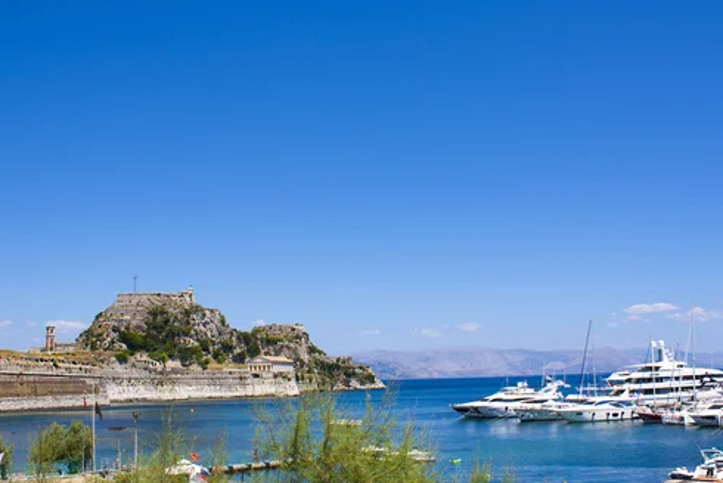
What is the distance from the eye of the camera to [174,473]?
16189mm

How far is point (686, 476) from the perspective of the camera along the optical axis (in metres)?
33.4

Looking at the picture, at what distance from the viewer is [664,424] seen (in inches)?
2565

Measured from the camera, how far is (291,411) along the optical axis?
45.4ft

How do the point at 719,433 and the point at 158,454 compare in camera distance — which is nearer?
the point at 158,454

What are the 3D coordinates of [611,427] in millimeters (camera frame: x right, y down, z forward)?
(21165, 15731, 64441)

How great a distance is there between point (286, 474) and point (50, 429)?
85.7 ft

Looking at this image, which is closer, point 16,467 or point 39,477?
point 39,477

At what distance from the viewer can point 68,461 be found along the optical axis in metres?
34.5

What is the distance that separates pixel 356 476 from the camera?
41.6ft

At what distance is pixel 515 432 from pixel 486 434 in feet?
12.2

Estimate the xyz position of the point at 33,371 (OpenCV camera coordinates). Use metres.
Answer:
(-33.86, 13.40, 79.06)

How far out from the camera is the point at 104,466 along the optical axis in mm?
33095

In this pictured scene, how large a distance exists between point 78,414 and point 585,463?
5012 cm

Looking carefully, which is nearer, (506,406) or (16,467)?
(16,467)

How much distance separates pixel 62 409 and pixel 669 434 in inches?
2318

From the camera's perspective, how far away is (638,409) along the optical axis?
234 feet

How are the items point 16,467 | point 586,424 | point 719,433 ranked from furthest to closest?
point 586,424 > point 719,433 > point 16,467

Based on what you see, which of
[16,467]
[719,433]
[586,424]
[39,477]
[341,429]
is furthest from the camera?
[586,424]

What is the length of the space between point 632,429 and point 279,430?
55704 millimetres

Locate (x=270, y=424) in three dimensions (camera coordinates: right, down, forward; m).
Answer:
(-1.63, 3.28, 13.72)

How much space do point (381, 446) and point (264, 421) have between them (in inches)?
89.1

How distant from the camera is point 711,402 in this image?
68.9m
